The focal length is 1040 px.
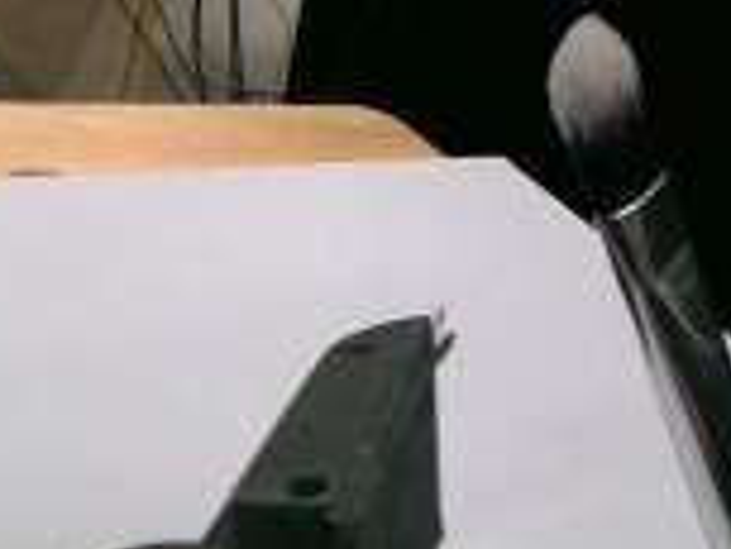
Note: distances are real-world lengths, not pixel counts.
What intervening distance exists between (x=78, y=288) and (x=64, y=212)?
0.161ft

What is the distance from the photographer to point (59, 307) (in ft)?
1.21

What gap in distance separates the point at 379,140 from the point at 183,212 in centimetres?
20.7

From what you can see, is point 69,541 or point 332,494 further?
point 69,541

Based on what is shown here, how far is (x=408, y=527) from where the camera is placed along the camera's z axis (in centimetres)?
9.0

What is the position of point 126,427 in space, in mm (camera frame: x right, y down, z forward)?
(-69, 46, 326)

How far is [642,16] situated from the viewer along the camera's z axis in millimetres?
1370

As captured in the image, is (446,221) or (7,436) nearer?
(7,436)

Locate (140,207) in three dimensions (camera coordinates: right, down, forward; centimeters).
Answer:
(-8.6, -2.6, 43.7)

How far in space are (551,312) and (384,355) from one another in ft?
1.25

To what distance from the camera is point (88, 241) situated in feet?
1.33

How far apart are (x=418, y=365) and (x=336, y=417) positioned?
0.53 inches

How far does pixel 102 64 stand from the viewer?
172.8 cm

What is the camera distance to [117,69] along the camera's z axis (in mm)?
1714

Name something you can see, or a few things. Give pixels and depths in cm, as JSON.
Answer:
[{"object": "makeup brush", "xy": [690, 393], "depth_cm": 8.4}]

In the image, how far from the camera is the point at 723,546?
0.09 metres

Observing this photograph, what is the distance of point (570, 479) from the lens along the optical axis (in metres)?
0.37

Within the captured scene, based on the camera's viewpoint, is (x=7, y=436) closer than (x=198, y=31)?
Yes
